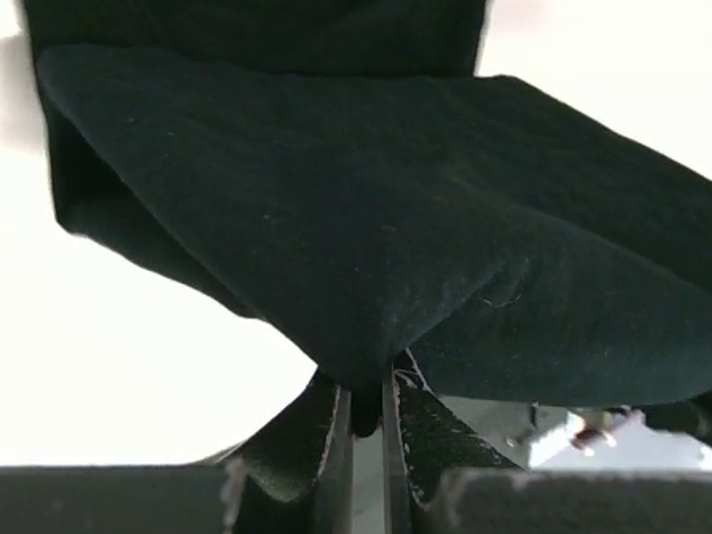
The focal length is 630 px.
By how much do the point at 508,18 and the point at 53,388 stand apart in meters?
0.34

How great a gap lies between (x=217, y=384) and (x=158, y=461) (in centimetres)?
5.4

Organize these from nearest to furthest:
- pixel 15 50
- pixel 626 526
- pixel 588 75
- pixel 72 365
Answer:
1. pixel 626 526
2. pixel 15 50
3. pixel 72 365
4. pixel 588 75

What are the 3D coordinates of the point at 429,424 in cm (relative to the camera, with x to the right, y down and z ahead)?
(1.0, 2.3, 9.2)

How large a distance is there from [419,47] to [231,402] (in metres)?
0.23

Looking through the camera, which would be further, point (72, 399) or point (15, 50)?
point (72, 399)

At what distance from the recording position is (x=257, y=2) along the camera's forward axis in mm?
298

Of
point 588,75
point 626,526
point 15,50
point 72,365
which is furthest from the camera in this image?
point 588,75

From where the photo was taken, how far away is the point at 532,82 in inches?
16.78

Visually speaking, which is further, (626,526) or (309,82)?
(309,82)

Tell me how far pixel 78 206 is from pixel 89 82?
55 mm

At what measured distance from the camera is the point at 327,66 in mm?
326

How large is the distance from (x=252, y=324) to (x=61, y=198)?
129 mm

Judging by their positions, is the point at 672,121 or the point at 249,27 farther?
the point at 672,121

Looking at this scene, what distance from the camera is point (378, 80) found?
0.33 metres

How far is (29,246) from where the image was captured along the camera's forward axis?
28.2 cm

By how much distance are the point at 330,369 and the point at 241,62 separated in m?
0.22

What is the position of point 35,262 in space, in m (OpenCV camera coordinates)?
(-0.146, -0.002, 0.285)

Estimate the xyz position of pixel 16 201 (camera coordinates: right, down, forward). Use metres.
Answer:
(-0.148, -0.028, 0.274)

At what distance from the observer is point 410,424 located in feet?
0.30

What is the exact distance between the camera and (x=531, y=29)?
410 millimetres

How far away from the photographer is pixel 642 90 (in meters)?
0.50

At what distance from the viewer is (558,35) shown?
426 mm
